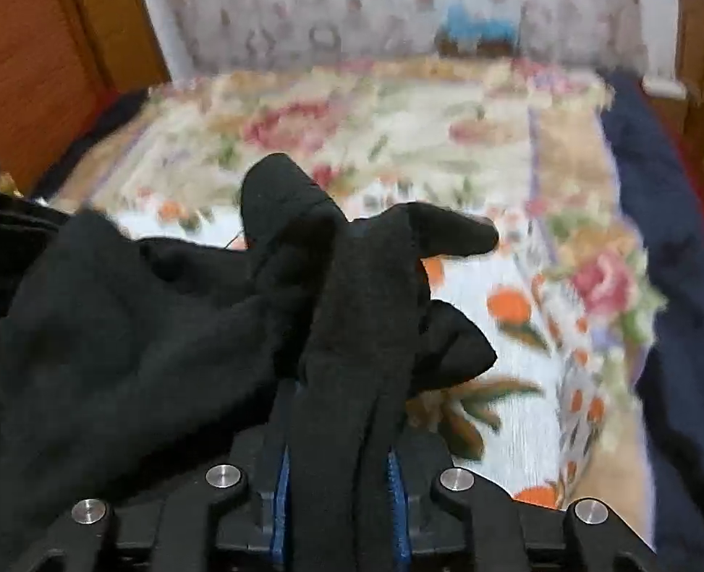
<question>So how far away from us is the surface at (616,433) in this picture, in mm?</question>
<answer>381</answer>
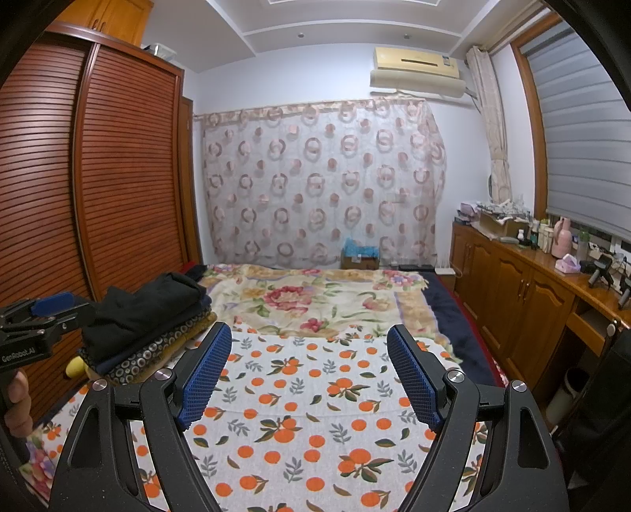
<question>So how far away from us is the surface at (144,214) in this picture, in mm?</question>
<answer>997</answer>
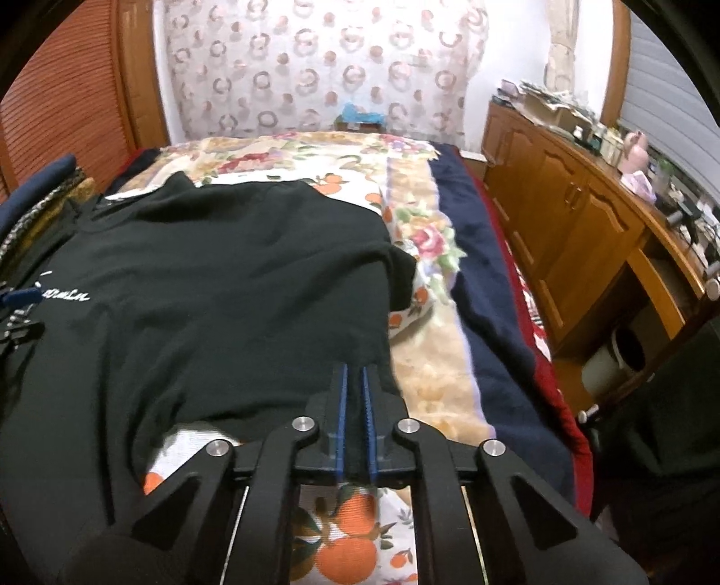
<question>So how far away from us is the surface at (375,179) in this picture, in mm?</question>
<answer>869</answer>
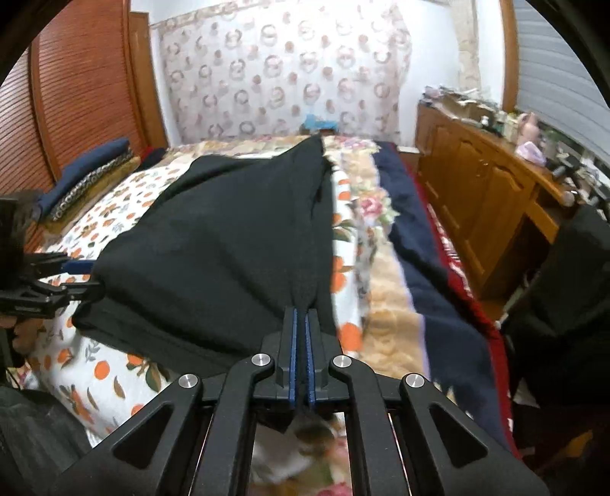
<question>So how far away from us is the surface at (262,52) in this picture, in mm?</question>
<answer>1456</answer>
